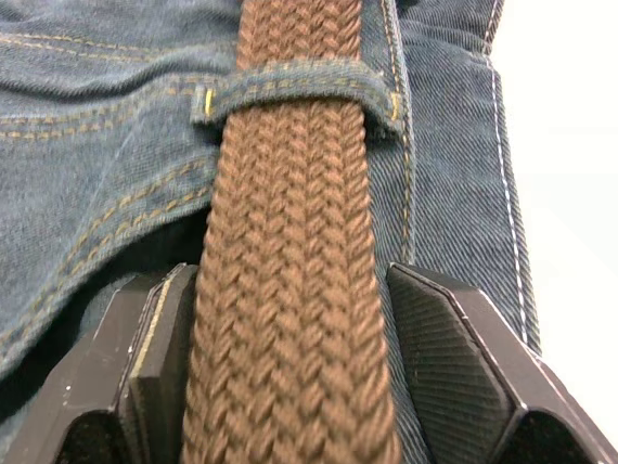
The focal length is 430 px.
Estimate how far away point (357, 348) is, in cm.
6.3
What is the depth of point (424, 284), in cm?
7.7
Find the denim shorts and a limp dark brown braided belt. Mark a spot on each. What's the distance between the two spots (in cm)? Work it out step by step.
Denim shorts: pixel (69, 163), depth ≈ 11.0 cm
Limp dark brown braided belt: pixel (291, 438), depth ≈ 5.6 cm
Difference in the image plane ≈ 7.3 cm
Depth difference = 11.0 − 5.6 = 5.4 cm
Distance = √(difference in the image plane² + depth difference²) = √(7.3² + 5.4²) = 9.1 cm
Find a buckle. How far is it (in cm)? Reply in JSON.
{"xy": [513, 443], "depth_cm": 5.6}
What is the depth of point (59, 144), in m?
0.113
